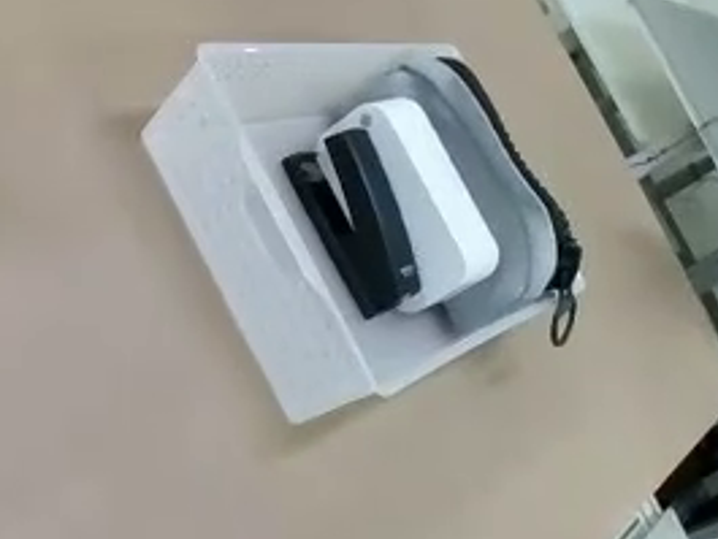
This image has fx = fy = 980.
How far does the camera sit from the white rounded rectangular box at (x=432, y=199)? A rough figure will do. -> 25 in
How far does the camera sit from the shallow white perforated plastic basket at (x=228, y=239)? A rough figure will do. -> 21 in
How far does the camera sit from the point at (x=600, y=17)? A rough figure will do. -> 69 in
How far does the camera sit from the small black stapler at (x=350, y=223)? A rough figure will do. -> 25 in
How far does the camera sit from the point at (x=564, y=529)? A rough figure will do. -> 27 in
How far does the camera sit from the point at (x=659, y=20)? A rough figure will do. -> 77 in
